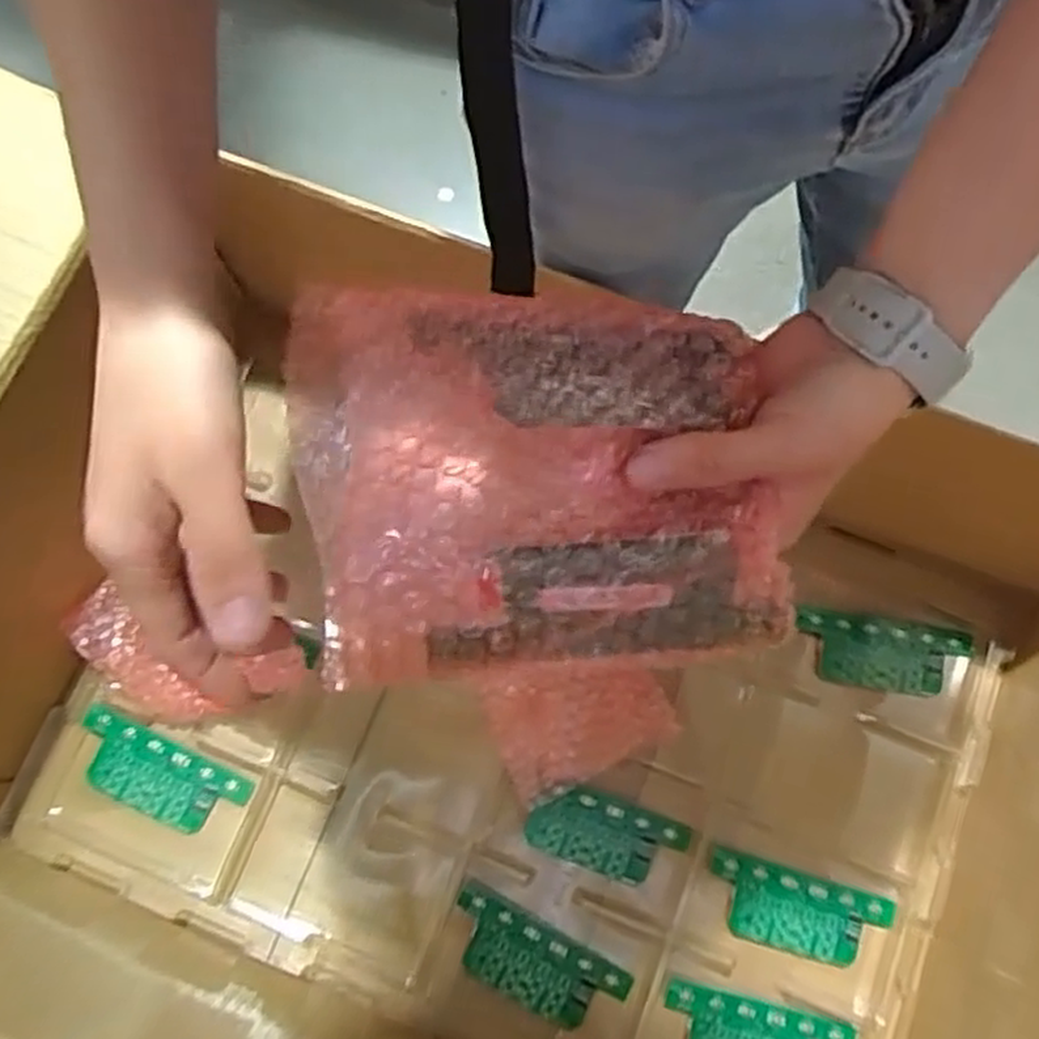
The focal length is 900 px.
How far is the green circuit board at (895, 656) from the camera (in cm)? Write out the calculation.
Opposite edges: (795, 624), (973, 654)
True size: about 14.1 cm
Size in the image = sqrt((973 - 795)^2 + (654 - 624)^2) = 181 px
Distance from the camera = focal length * true size / size in the image = 900 * 14.1 / 181 = 70.1 cm
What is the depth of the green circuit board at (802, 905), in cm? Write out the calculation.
Opposite edges: (708, 867), (892, 925)
True size: about 14.0 cm
Size in the image = sqrt((892 - 708)^2 + (925 - 867)^2) = 193 px
Distance from the camera = focal length * true size / size in the image = 900 * 14.0 / 193 = 65.3 cm
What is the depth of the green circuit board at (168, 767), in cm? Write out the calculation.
Opposite edges: (82, 720), (245, 805)
True size: about 13.8 cm
Size in the image = sqrt((245 - 82)^2 + (805 - 720)^2) = 184 px
Distance from the camera = focal length * true size / size in the image = 900 * 13.8 / 184 = 67.5 cm
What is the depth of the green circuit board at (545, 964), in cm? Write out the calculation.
Opposite edges: (457, 896), (626, 998)
True size: about 14.1 cm
Size in the image = sqrt((626 - 457)^2 + (998 - 896)^2) = 197 px
Distance from the camera = focal length * true size / size in the image = 900 * 14.1 / 197 = 64.4 cm
